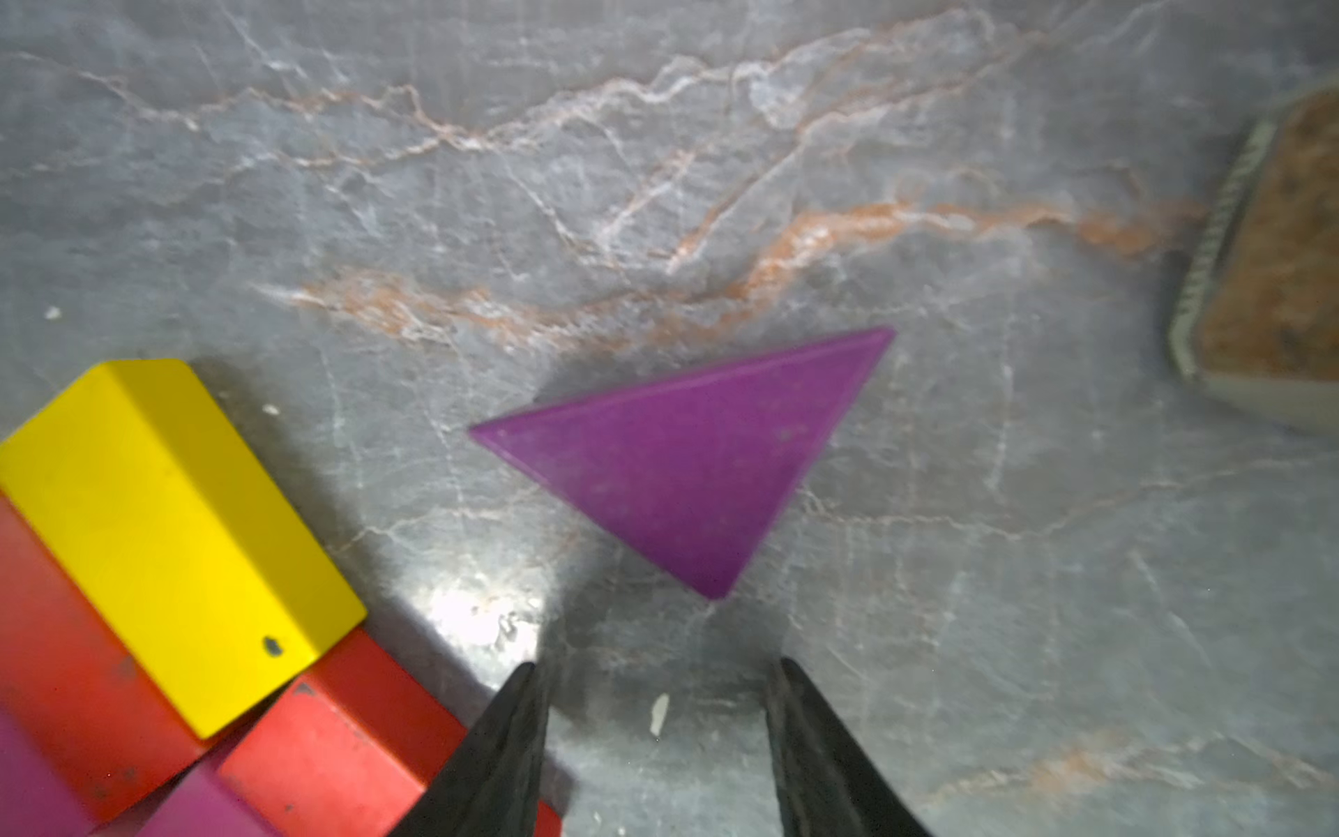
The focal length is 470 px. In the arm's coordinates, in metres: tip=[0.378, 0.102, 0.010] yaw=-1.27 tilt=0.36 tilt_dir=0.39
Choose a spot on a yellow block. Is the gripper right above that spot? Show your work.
Yellow block: at (146, 495)
Spot straight below the gripper: (659, 675)
Offset right in the image: about -0.090 m
Offset up in the image: about 0.037 m
Image right, in the arm's axes = (cos(yaw), sin(yaw)) = (cos(-1.27), sin(-1.27)) = (0.296, -0.955)
Image up, in the arm's axes = (-sin(yaw), cos(yaw)) = (0.955, 0.296)
Move = offset right * image right + offset up * image up = -0.090 * (0.296, -0.955) + 0.037 * (0.955, 0.296) = (0.009, 0.097) m
Target = tip + move = (0.378, 0.102) + (0.009, 0.097) = (0.387, 0.199) m
Distance to move = sqrt(0.009^2 + 0.097^2) = 0.097 m
Lined up (within 0.02 m)? 0.097 >= 0.02, so no
